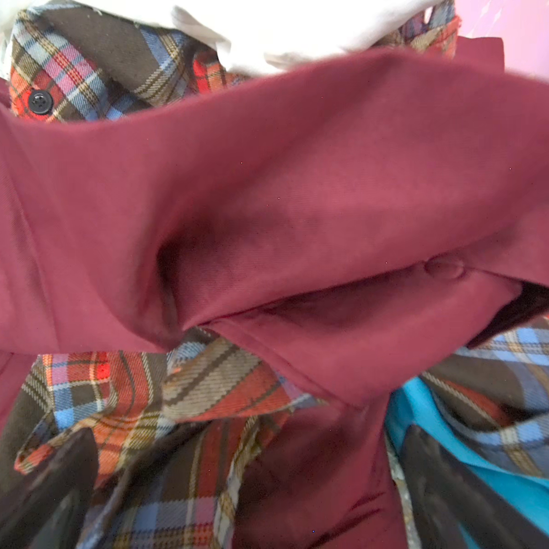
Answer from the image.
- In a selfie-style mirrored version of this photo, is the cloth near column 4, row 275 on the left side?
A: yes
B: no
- B
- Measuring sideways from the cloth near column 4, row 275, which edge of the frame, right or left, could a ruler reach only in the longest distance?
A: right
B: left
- A
